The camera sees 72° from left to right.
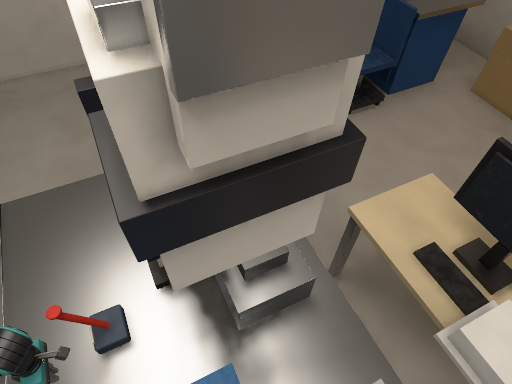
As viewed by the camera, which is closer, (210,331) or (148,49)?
(148,49)

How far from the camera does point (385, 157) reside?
3.181 metres

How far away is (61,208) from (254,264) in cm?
105.9

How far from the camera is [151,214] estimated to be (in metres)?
0.423

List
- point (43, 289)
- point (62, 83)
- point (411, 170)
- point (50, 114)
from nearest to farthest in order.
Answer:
point (43, 289)
point (411, 170)
point (50, 114)
point (62, 83)

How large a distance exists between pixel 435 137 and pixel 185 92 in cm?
360.0

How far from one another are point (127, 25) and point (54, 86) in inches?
160.94

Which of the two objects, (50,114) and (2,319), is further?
(50,114)

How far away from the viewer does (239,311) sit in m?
1.223

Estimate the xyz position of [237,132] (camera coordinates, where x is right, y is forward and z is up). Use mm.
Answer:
(-19, 359, 61)

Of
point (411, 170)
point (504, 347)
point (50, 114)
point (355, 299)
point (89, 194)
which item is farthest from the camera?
point (50, 114)

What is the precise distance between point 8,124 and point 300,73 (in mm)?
3870

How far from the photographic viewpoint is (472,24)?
4313 millimetres

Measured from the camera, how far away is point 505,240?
4.831ft

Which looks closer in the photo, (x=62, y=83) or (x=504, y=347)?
(x=504, y=347)

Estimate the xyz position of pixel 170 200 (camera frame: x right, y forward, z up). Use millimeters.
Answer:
(-105, 431, -10)

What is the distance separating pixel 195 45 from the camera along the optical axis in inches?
9.83

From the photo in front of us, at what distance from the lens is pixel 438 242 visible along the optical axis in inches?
69.30

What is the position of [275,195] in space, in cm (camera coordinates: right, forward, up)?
(2.9, 51.6, -0.5)

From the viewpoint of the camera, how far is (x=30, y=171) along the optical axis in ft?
9.733

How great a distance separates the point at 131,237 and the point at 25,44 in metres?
4.192

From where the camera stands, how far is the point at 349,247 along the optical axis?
83.59 inches

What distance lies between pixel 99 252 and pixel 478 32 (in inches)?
192.81
